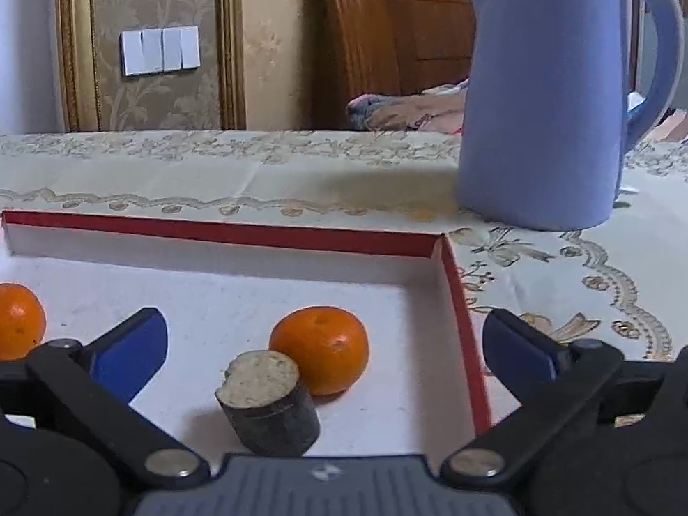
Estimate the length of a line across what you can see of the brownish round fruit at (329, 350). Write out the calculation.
Real size ≈ 4.1 cm
Opposite edges: (294, 312), (356, 380)
Size in pixels = √((356 − 294)² + (380 − 312)²) = 92 px
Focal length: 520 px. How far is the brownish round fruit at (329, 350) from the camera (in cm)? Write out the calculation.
Depth = focal length × real size / size in pixels = 520 × 4.1 / 92 = 23.2 cm
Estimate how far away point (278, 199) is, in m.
0.46
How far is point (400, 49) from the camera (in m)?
1.38
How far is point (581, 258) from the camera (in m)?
0.34
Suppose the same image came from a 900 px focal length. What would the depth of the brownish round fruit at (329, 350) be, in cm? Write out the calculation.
Depth = focal length × real size / size in pixels = 900 × 4.1 / 92 = 40.1 cm
